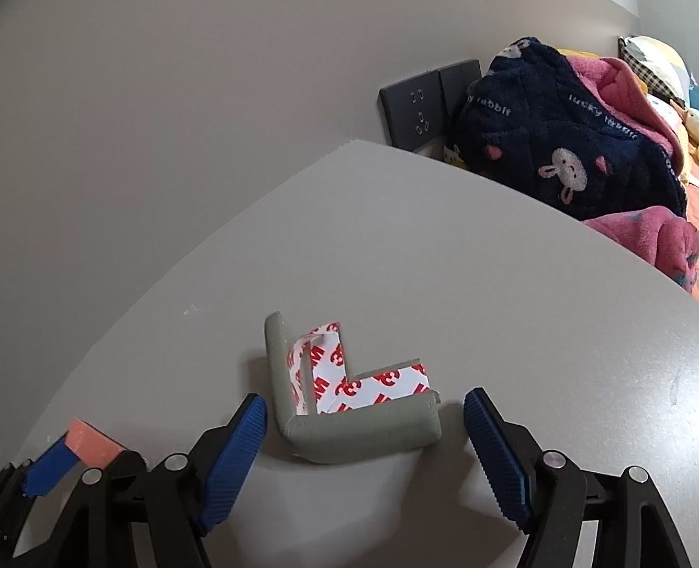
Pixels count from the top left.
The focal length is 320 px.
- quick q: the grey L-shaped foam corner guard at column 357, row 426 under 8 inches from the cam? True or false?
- true
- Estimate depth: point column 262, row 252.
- 21.7 centimeters
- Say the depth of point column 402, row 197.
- 21.3 centimeters
